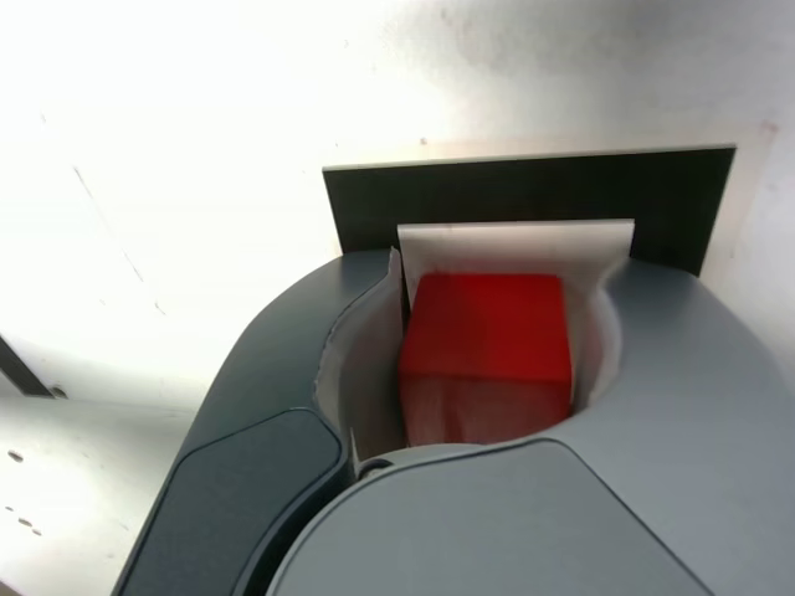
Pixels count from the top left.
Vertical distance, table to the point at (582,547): 0.090 m
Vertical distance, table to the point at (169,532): 0.094 m
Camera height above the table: 0.116 m
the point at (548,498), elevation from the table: 0.085 m
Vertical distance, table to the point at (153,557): 0.097 m
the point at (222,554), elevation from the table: 0.095 m
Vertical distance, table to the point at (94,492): 0.000 m
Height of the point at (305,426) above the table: 0.076 m
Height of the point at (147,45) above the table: 0.000 m
